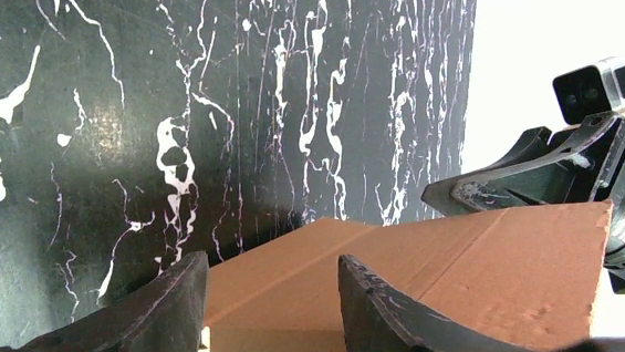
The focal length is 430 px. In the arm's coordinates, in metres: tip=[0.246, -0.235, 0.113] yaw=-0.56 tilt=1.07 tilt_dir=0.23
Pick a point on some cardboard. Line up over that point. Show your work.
Cardboard: pixel (513, 273)
Spot straight below the gripper: (105, 218)
Gap right in the image: about 0.066 m
Gap up in the image: about -0.008 m
Image right, in the arm's axes = (cos(yaw), sin(yaw)) = (cos(-0.56), sin(-0.56)) = (0.847, -0.531)
Image up, in the arm's axes = (-sin(yaw), cos(yaw)) = (0.531, 0.847)
Move = gap right * image right + gap up * image up = 0.066 * (0.847, -0.531) + (-0.008) * (0.531, 0.847) = (0.052, -0.042) m
Goal = tip + move = (0.246, -0.235) + (0.052, -0.042) = (0.298, -0.277) m
Length of the move = sqrt(0.052^2 + (-0.042)^2) = 0.067 m
Lined up before the move (within 0.02 m)? 0.067 >= 0.02, so no
